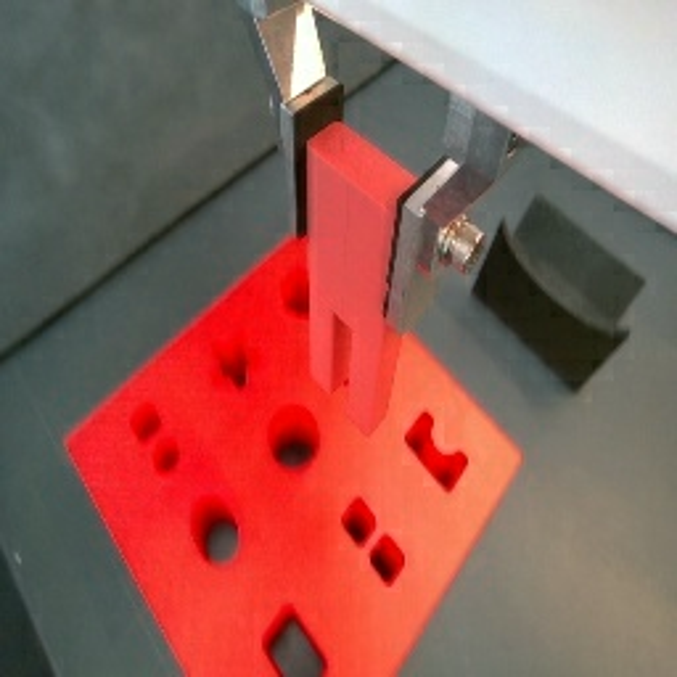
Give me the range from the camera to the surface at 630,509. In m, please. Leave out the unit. 0.334
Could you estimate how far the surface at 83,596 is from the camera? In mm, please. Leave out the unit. 288
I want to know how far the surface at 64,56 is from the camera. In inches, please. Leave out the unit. 13.8
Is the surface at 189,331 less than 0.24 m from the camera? no
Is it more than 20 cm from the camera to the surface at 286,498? yes
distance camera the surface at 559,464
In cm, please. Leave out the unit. 34.7
